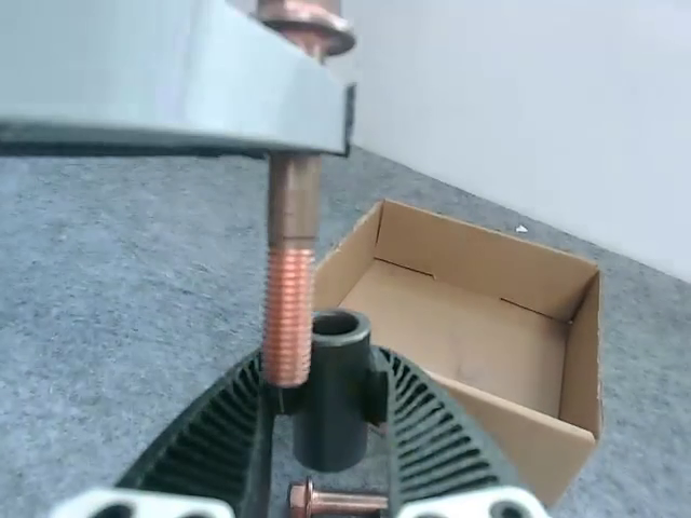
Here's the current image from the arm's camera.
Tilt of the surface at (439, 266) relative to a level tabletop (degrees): 89
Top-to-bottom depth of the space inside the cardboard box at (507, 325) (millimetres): 50
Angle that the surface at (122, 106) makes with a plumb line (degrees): 20
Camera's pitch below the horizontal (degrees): 34
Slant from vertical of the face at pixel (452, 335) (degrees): 89
